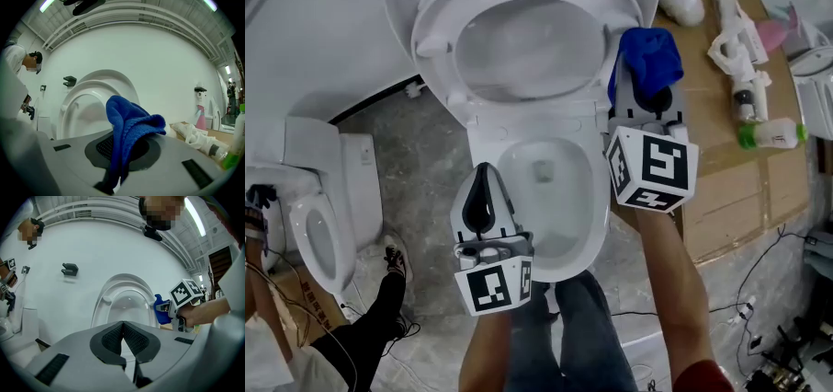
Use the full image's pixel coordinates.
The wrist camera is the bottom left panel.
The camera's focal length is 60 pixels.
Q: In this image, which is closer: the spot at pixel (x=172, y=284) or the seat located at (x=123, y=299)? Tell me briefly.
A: The closer one is the seat located at (x=123, y=299).
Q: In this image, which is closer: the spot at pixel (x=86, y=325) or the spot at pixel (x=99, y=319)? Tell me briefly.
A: The closer one is the spot at pixel (x=99, y=319).
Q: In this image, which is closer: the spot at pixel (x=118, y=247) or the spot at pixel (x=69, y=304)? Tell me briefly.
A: The closer one is the spot at pixel (x=69, y=304).
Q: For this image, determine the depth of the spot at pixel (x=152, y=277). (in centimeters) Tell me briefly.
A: It's 91.2 cm away.
